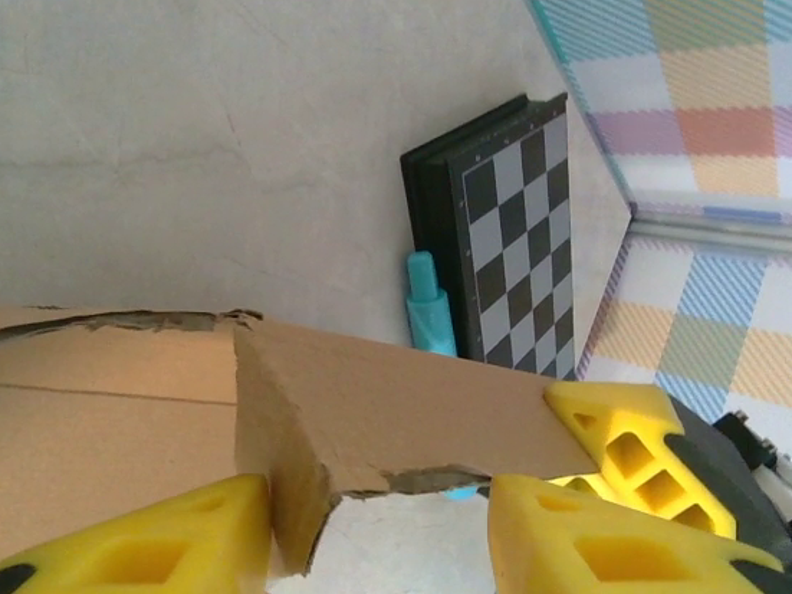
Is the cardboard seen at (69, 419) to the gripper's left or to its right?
left
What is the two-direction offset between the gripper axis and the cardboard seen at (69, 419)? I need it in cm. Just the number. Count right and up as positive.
-13.8, -9.1
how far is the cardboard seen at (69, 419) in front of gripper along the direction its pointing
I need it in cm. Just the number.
13.4
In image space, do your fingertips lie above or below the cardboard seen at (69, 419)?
below
